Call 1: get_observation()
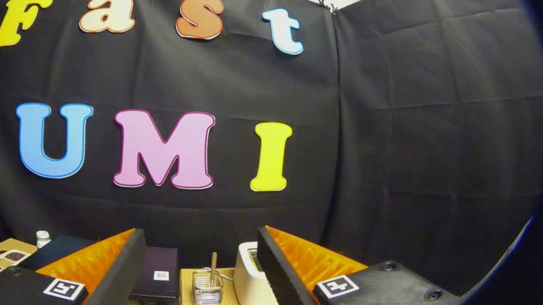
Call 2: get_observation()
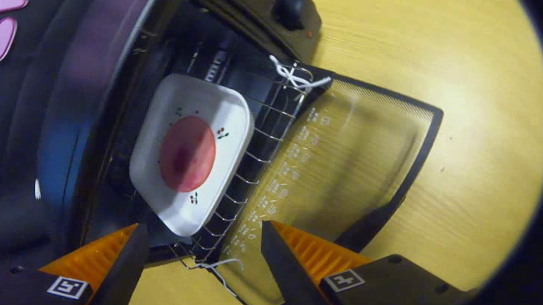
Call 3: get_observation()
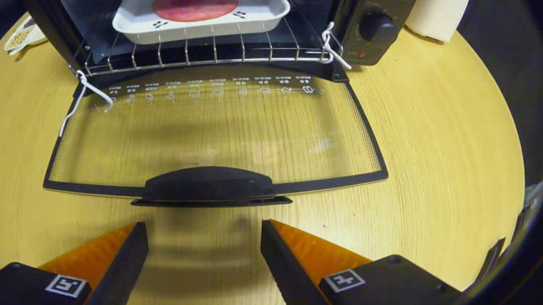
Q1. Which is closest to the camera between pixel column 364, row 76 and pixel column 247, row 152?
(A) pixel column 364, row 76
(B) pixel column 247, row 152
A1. (B)

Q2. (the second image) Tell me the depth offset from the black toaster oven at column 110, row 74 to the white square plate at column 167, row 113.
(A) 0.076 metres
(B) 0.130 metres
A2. (B)

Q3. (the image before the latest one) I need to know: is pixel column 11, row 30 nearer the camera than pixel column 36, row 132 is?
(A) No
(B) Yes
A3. (B)

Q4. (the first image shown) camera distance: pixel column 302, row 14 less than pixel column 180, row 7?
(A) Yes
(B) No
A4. (B)

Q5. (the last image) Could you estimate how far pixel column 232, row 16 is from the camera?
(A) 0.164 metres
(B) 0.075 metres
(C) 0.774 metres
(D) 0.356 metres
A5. (A)

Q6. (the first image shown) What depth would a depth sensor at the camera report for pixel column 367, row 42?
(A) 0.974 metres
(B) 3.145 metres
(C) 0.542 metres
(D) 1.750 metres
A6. (A)

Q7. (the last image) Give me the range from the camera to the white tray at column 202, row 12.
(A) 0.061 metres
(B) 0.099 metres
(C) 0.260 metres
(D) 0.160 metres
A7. (D)

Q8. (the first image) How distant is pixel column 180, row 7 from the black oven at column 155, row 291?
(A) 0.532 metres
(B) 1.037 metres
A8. (B)

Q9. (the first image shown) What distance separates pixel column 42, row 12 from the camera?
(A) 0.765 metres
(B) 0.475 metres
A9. (B)

